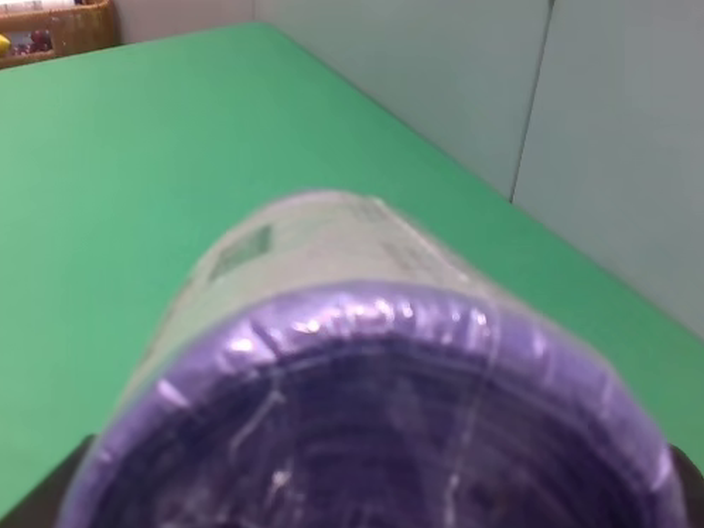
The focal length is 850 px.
Need the closer of the point at [151, 106] and the point at [614, 199] to the camera. Return JSON.
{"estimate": "point at [614, 199]"}

What's the distance from my viewpoint to the point at [27, 7]? [mm] Return JSON.
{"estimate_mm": 1314}

What distance is the point at [433, 67] from the camera at? [mm] Return JSON.
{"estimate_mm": 670}

Work out how far the point at [450, 55] is from the camera's viewpoint. [mm] Return JSON.
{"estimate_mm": 648}

Distance from camera: which is greater, the point at [365, 123] or the point at [580, 256]? Return JSON.
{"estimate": "point at [365, 123]"}

